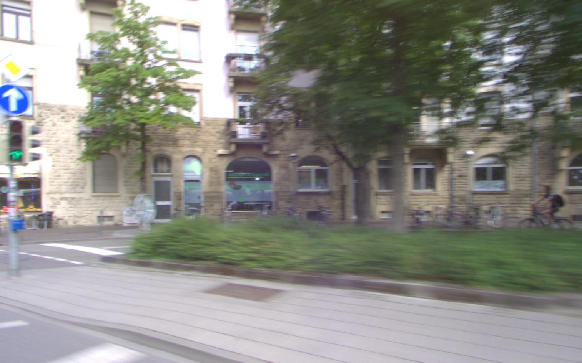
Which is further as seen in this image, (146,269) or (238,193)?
(238,193)

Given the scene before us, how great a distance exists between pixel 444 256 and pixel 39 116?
65.3ft

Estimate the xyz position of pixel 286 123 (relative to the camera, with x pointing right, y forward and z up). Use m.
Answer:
(-0.19, 19.17, 2.80)

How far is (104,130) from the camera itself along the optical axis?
1906 cm

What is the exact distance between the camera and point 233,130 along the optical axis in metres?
21.8

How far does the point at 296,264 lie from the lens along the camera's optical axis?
252 inches

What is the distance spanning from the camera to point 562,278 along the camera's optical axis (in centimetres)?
449

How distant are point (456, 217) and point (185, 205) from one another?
15.1m

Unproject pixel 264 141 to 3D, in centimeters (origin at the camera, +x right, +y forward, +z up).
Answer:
(-148, 2116, 213)

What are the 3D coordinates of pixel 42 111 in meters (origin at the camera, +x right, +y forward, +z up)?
(-12.10, 18.69, 3.30)

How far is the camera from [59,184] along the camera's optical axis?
18839 millimetres

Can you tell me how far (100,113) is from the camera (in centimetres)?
1657

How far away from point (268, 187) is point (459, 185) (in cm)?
1113

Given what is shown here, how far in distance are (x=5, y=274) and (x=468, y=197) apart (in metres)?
21.4

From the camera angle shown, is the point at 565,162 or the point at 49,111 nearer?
the point at 49,111

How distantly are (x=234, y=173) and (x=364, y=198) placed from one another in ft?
36.8

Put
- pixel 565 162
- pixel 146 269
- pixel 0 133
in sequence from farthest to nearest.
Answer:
1. pixel 565 162
2. pixel 0 133
3. pixel 146 269

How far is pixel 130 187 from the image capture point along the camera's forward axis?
2009 centimetres

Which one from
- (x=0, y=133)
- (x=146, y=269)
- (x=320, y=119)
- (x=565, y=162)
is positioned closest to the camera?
(x=146, y=269)

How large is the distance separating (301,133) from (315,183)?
2988 mm

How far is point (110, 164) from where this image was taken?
19985 millimetres

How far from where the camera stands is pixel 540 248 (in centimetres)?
598

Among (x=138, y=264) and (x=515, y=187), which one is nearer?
(x=138, y=264)
